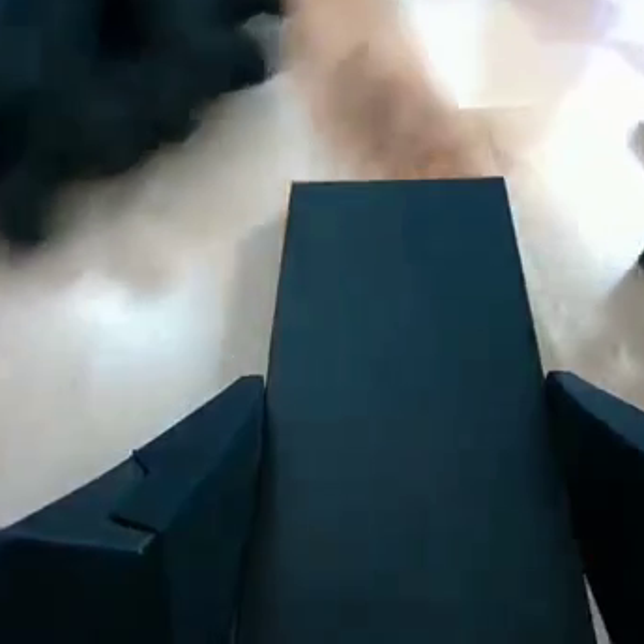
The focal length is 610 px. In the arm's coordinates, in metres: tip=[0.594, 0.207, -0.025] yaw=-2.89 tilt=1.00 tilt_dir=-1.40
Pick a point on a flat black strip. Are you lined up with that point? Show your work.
Flat black strip: at (399, 401)
Spot straight below the gripper: (426, 411)
Gap right in the image ≈ -0.007 m
Gap up in the image ≈ -0.007 m
Image right, in the arm's axes = (cos(yaw), sin(yaw)) = (cos(-2.89), sin(-2.89)) = (-0.969, -0.249)
Image up, in the arm's axes = (-sin(yaw), cos(yaw)) = (0.249, -0.969)
Move = gap right × image right + gap up × image up = -0.007 × (-0.969, -0.249) + (-0.007) × (0.249, -0.969) = (0.005, 0.009) m
Goal = tip + move = (0.594, 0.207) + (0.005, 0.009) = (0.599, 0.216) m
Distance to move = √(0.005² + 0.009²) = 0.010 m
Lined up (within 0.02 m)? 0.010 < 0.02, so yes
